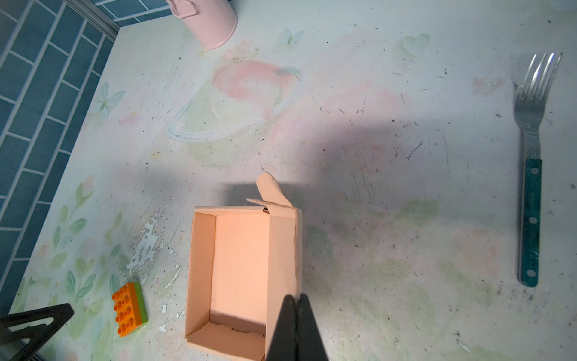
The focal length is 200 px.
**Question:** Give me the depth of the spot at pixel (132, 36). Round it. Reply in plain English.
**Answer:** Measured from the camera, the spot at pixel (132, 36) is 53 centimetres away.

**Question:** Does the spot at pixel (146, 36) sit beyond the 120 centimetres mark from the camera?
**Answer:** nope

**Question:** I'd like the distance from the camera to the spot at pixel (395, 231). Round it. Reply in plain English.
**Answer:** The spot at pixel (395, 231) is at a depth of 24 centimetres.

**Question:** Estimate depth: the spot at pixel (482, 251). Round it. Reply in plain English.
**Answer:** From the viewpoint of this photo, the spot at pixel (482, 251) is 21 centimetres away.

